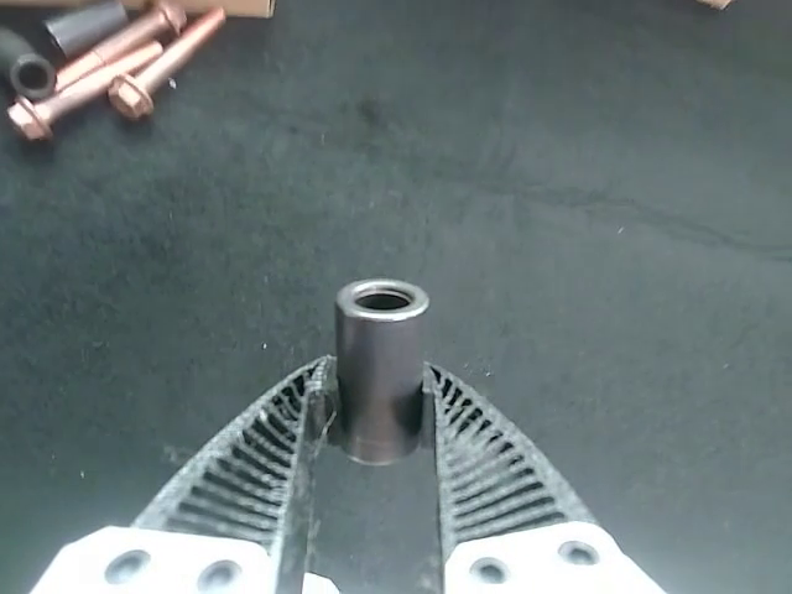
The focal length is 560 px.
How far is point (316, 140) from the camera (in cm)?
28.9
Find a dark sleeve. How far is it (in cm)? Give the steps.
Pixel: (381, 353)
Endpoints: (382, 279), (382, 464)
Size in pixels = 464 − 279 = 185 px
Real size ≈ 4.3 cm
Distance = focal length × real size / size in pixels = 560 × 4.3 / 185 = 13.0 cm
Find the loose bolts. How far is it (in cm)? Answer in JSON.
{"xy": [118, 56], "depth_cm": 26.7}
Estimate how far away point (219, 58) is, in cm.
29.0
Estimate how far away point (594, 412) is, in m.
0.278
